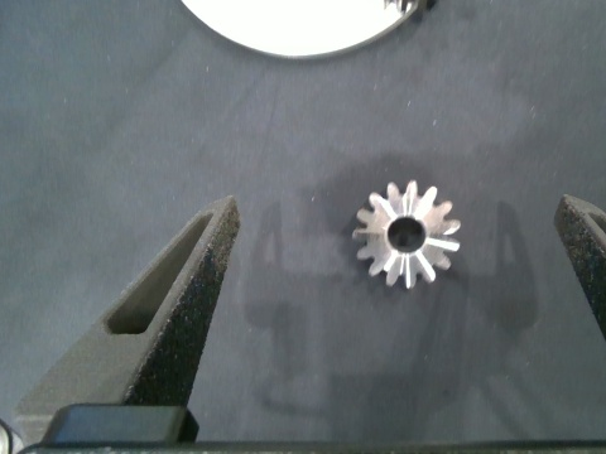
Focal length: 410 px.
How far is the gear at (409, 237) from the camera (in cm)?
16.3
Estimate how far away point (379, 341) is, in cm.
19.0
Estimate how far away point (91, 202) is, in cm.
19.3
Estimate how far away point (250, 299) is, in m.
0.192
